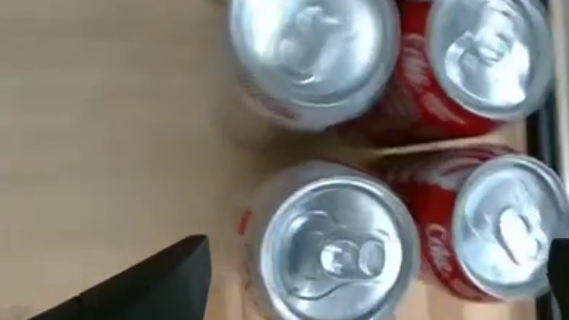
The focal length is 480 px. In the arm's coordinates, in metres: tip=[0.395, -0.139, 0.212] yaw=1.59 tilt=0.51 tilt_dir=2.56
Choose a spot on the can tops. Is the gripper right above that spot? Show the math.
Can tops: at (337, 250)
Spot straight below the gripper: (333, 236)
Offset right in the picture ≈ 0.002 m
Offset up in the picture ≈ -0.004 m
Picture right, in the arm's axes = (cos(yaw), sin(yaw)) = (cos(1.59), sin(1.59)) = (-0.019, 1.000)
Picture up, in the arm's axes = (-sin(yaw), cos(yaw)) = (-1.000, -0.019)
Move = offset right × picture right + offset up × picture up = 0.002 × (-0.019, 1.000) + (-0.004) × (-1.000, -0.019) = (0.004, 0.002) m
Goal = tip + move = (0.395, -0.139) + (0.004, 0.002) = (0.399, -0.137) m
Distance to move = √(0.004² + 0.002²) = 0.004 m
Lined up (within 0.02 m)? 0.004 < 0.02, so yes
